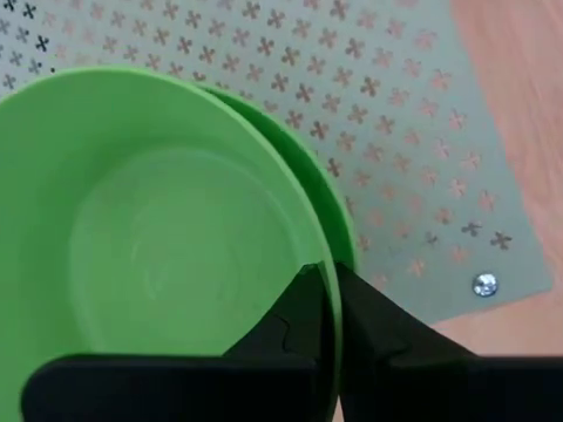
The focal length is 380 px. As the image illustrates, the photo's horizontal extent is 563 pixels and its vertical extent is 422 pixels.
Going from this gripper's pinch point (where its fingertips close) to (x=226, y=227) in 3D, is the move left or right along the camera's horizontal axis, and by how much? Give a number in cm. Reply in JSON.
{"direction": "left", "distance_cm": 3.0}

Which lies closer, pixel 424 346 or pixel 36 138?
pixel 424 346

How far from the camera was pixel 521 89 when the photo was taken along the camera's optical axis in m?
0.259

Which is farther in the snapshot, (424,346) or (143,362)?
(424,346)

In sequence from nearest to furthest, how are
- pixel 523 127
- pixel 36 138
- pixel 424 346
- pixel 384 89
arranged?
pixel 424 346
pixel 36 138
pixel 384 89
pixel 523 127

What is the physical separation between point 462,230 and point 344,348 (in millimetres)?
90

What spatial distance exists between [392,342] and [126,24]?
17.4 cm

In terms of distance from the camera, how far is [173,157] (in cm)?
13.1

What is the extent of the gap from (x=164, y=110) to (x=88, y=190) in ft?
0.160

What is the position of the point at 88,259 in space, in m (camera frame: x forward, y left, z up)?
(0.142, 0.072, -0.018)

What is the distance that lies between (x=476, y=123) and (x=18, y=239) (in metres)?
0.168

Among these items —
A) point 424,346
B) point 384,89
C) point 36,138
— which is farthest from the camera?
point 384,89

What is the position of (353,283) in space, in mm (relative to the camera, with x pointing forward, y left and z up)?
(89, -17, -17)

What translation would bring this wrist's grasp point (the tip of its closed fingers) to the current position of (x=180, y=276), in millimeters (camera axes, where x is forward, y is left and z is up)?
(27, 47, -4)

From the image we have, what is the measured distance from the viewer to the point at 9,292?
12.8 cm

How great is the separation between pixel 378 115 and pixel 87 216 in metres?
0.117

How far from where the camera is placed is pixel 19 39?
0.179m

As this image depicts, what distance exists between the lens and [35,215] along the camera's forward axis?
130 millimetres

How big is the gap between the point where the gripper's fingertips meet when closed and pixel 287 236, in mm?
21

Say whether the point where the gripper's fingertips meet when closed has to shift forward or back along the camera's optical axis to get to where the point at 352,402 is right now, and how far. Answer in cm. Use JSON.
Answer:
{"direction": "back", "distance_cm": 3.3}

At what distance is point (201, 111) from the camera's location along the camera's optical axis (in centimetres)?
10.5

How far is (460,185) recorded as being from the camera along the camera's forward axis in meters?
0.144

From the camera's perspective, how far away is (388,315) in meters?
0.072

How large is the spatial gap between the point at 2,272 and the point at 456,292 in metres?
0.165

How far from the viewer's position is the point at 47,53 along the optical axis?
0.177 m

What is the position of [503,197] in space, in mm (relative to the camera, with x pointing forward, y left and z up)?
(142, -84, 5)
